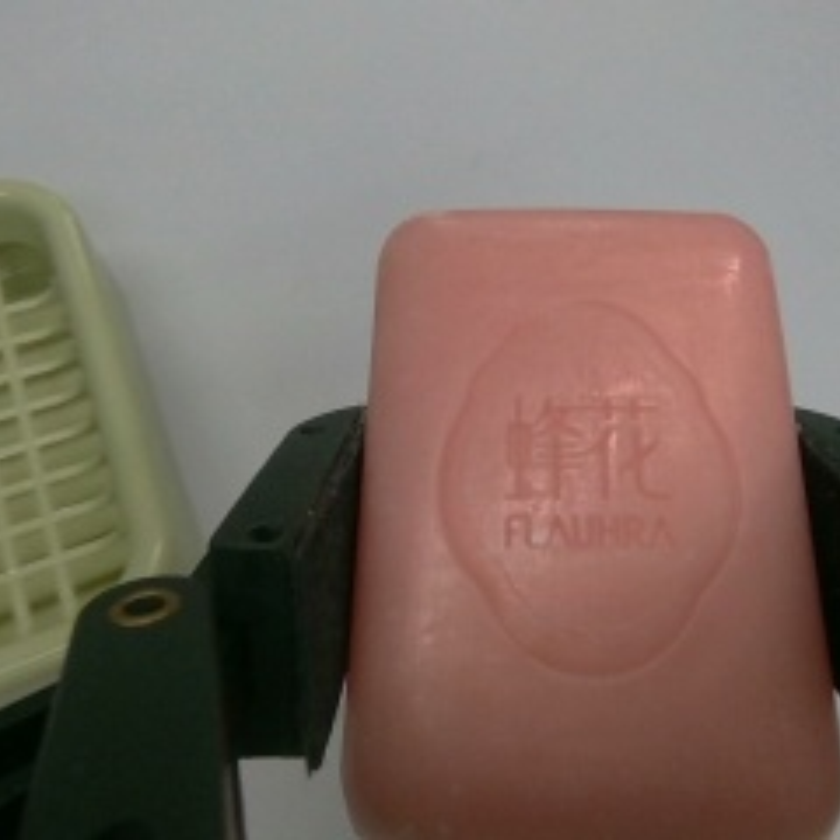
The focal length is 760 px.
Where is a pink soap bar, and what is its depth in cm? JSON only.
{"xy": [589, 698], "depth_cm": 6.8}
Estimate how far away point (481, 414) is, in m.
0.075
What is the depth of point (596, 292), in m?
0.079
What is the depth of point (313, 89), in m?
0.254
